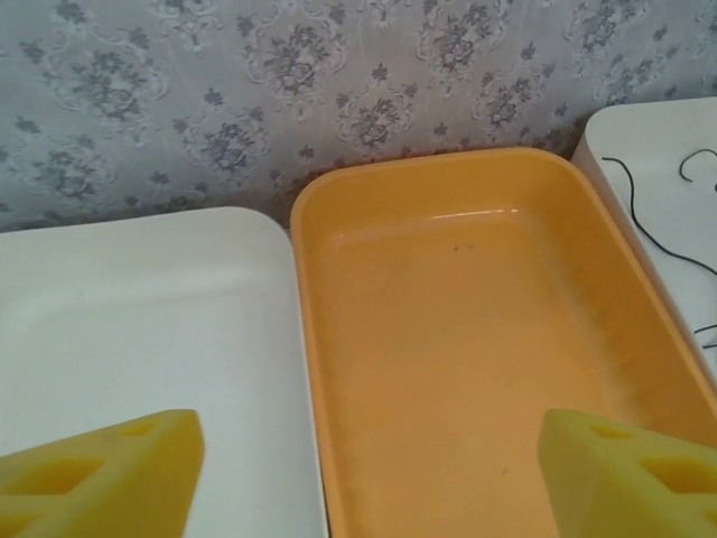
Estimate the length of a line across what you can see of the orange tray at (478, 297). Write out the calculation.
Physical size ≈ 24.8 cm
Opposite edges: (310, 369), (674, 324)
Size in pixels = √((674 − 310)² + (369 − 324)²) = 367 px
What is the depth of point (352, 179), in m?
0.357
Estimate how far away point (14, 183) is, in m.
0.308
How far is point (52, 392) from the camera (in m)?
0.331
